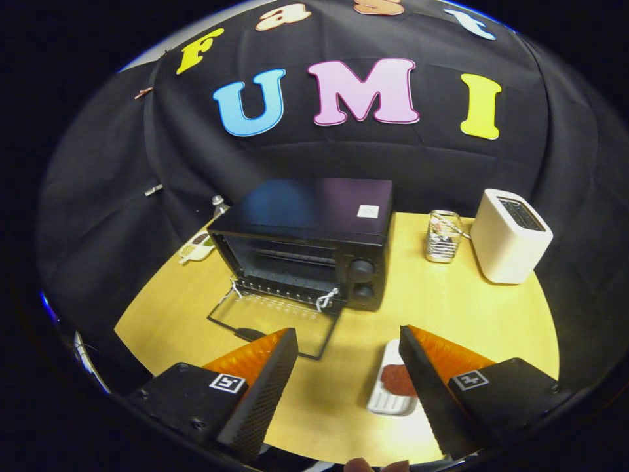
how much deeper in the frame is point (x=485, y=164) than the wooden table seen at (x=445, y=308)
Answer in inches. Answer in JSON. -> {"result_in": 8.3}
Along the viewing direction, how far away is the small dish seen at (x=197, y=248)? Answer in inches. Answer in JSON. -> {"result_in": 26.6}
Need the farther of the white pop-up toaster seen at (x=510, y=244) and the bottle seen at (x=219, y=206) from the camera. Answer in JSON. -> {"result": "bottle"}
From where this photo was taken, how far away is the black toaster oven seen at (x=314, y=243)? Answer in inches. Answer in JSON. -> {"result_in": 12.1}
